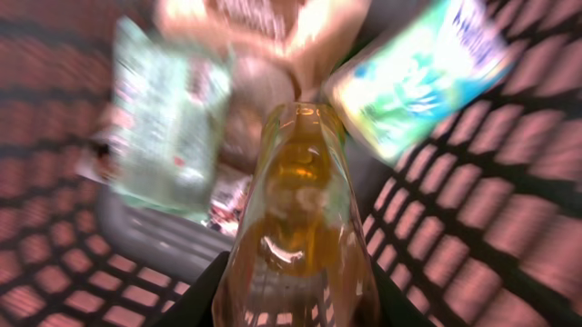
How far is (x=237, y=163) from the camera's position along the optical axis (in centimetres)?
23.5

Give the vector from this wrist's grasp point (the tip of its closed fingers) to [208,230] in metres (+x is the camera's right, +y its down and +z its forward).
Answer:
(-0.080, 0.030, 0.192)

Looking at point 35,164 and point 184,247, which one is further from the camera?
point 184,247

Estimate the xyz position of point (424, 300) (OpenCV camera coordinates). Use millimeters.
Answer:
(71, 73, 157)

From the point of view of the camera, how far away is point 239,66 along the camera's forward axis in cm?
22.0

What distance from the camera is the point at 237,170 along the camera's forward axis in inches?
9.34

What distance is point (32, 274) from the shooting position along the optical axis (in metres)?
0.212

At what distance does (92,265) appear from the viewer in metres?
0.251

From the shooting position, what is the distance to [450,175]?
17.3 centimetres

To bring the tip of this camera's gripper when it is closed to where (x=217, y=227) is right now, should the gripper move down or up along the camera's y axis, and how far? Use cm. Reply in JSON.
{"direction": "down", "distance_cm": 2.3}

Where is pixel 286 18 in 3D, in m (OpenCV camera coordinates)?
(-0.004, -0.109, 0.220)

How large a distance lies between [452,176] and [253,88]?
14.9 cm

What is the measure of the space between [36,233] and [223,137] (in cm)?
15.5

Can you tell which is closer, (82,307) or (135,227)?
(82,307)

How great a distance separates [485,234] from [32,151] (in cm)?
27.2

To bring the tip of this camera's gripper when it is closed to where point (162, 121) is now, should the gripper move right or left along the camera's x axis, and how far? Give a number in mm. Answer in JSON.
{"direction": "left", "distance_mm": 86}

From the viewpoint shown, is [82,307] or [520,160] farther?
[82,307]

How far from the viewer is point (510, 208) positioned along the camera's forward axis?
129 mm

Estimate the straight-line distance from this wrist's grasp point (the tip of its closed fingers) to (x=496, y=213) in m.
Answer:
0.104

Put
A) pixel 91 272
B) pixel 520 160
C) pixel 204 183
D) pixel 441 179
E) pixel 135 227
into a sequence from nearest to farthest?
pixel 520 160
pixel 441 179
pixel 204 183
pixel 91 272
pixel 135 227

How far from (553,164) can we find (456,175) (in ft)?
0.173

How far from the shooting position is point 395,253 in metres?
0.197

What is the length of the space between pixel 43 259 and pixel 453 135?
0.304 m

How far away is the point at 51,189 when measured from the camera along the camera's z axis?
219 millimetres

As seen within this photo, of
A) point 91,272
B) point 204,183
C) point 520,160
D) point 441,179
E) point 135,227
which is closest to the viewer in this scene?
point 520,160

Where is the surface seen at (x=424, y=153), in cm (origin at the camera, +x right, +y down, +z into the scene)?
(9.2, -0.8, 20.6)

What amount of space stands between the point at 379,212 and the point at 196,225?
0.171 m
